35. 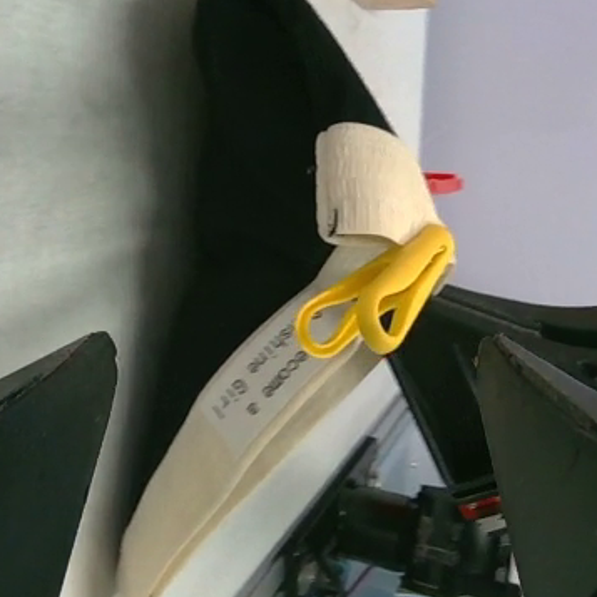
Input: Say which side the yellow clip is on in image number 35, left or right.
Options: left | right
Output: right
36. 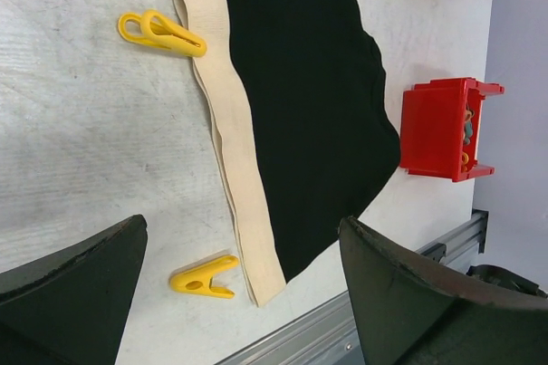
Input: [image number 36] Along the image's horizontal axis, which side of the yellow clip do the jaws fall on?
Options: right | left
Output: right
